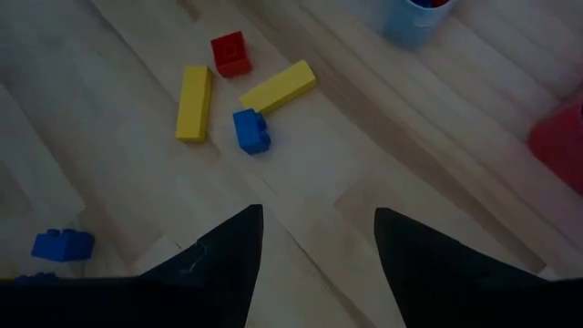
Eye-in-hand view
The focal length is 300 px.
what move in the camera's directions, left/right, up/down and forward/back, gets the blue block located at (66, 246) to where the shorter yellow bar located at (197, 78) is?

4.2in right / 6.2in up / 1.2in forward

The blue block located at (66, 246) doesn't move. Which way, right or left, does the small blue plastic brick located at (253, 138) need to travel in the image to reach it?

left

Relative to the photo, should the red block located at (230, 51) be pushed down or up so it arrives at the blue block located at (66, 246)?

down

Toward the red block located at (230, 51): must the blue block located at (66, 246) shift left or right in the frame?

right

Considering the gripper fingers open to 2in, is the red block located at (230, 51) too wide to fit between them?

no

